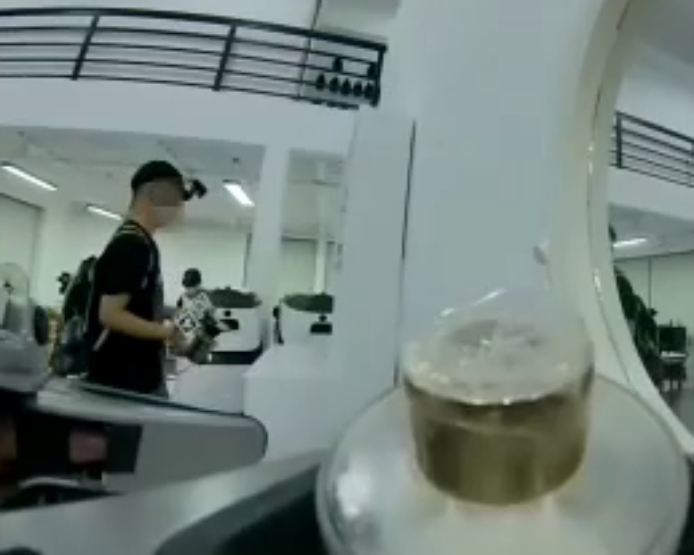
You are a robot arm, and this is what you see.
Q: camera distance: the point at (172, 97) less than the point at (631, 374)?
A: no
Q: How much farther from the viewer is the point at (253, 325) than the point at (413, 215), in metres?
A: 1.4 m
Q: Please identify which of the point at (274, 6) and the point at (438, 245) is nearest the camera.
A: the point at (438, 245)
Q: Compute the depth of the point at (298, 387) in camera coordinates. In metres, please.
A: 1.7 m
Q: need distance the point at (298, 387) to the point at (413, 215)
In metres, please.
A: 0.8 m
